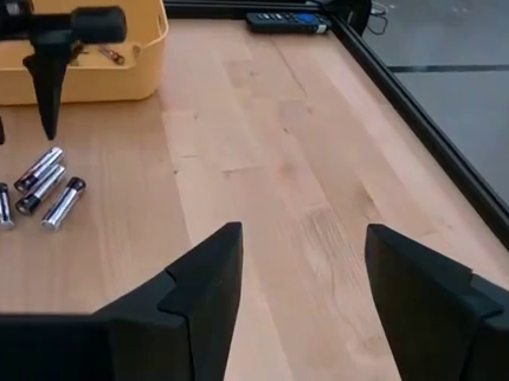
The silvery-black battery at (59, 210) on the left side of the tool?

yes

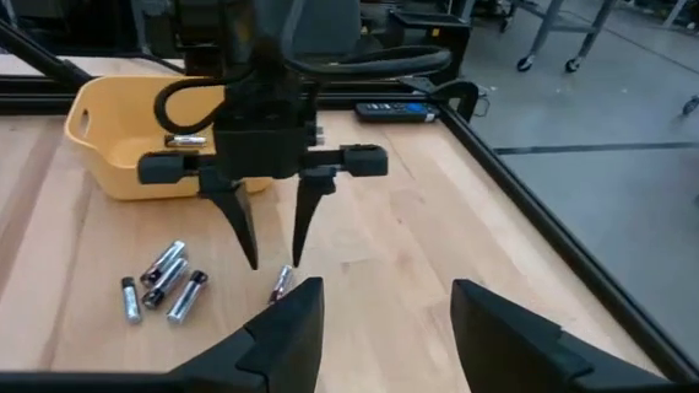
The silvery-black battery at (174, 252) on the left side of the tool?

yes

